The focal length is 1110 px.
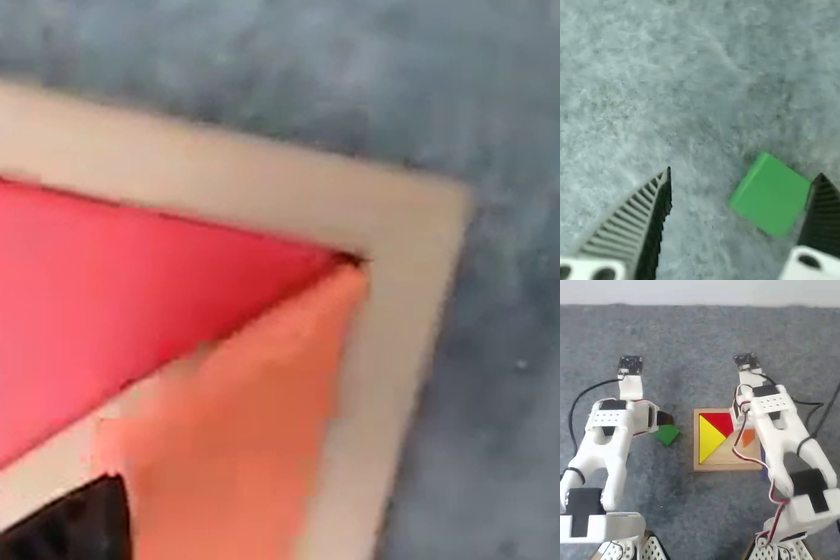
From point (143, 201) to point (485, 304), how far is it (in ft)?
0.160

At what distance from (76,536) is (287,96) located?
0.062 m

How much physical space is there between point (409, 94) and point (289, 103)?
1.5 cm

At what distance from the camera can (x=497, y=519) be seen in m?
0.159

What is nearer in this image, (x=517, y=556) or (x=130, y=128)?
(x=130, y=128)

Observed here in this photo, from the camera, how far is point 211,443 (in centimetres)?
13.8

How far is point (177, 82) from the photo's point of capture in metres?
0.140

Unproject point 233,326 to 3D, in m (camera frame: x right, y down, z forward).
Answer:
(-0.006, 0.006, 0.136)

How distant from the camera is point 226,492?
0.142 meters

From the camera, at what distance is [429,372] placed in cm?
15.3

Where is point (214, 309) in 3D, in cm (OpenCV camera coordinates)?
(-0.8, 0.4, 13.5)

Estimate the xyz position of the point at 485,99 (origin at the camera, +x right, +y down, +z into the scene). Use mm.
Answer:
(26, -23, 143)

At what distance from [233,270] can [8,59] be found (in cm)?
3.9

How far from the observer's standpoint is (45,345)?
13.5 centimetres

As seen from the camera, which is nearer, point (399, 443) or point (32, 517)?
point (32, 517)

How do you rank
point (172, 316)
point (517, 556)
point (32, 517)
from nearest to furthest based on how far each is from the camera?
point (32, 517), point (172, 316), point (517, 556)

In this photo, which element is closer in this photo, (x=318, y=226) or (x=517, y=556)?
(x=318, y=226)

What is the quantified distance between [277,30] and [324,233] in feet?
0.086

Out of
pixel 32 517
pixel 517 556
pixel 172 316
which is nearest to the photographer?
pixel 32 517

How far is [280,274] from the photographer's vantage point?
135mm

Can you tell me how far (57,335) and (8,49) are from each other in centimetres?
3.6

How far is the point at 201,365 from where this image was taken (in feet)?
0.451

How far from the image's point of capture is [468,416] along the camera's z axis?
15.5 cm
